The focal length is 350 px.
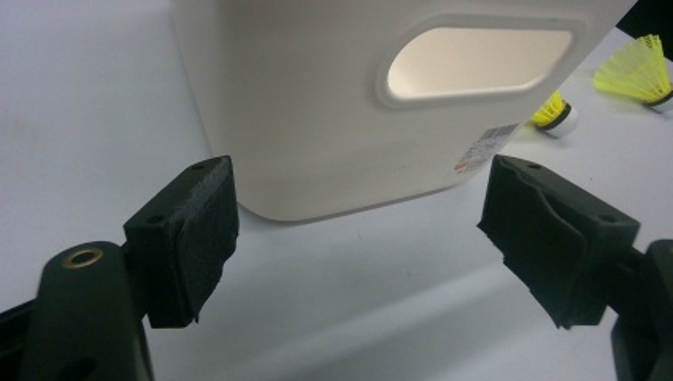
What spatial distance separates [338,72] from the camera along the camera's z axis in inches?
3.92

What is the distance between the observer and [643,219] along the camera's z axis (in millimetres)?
256

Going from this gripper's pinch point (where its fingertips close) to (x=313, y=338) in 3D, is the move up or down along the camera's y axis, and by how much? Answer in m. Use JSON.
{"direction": "down", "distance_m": 0.061}

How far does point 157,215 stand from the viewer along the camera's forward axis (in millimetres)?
73

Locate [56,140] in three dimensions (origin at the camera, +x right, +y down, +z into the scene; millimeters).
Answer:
(-144, -26, 176)

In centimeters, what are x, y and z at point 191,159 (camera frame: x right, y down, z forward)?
(-8.0, -1.7, 18.8)

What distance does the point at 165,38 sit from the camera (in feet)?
0.82

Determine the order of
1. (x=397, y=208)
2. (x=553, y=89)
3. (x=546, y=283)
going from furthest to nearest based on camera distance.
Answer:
(x=397, y=208) > (x=553, y=89) > (x=546, y=283)

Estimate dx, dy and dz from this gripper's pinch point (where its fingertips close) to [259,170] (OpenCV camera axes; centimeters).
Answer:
(-4.0, -1.0, 2.5)

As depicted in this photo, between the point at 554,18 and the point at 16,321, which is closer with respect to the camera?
the point at 16,321

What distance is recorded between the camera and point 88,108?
0.19 metres

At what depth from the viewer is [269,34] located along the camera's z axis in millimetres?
89

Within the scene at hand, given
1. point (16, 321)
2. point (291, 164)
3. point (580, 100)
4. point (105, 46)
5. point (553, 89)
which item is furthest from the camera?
point (580, 100)

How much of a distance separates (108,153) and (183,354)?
11.3 cm

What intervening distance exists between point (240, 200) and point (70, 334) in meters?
0.11

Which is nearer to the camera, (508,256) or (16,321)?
(16,321)

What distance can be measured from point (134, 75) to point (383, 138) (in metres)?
0.18

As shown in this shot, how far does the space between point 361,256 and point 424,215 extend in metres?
0.05

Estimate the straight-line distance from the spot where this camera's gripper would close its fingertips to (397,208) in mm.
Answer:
96

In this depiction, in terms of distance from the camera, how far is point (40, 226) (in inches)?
5.79

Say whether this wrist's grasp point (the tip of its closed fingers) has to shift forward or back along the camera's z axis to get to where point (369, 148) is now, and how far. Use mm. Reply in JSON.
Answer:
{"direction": "forward", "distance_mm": 25}

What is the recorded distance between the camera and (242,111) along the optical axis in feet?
0.38

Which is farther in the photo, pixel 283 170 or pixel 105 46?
pixel 105 46

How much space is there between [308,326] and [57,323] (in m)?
0.11

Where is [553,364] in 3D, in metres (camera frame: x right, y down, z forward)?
(0.105, 0.084, 0.165)

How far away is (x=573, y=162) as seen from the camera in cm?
28.2

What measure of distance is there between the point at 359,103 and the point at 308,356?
0.335 ft
